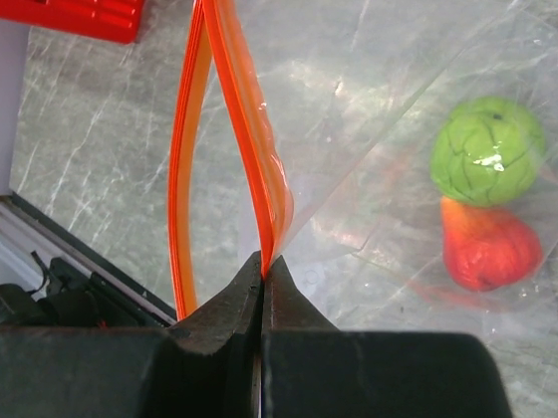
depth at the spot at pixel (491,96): 29.1 centimetres.
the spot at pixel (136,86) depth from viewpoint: 47.7 centimetres.
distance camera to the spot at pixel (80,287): 54.7 centimetres.
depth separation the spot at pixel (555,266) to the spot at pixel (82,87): 24.9 centimetres.
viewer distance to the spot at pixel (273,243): 13.1 centimetres.
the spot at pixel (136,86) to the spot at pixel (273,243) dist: 41.9 centimetres.
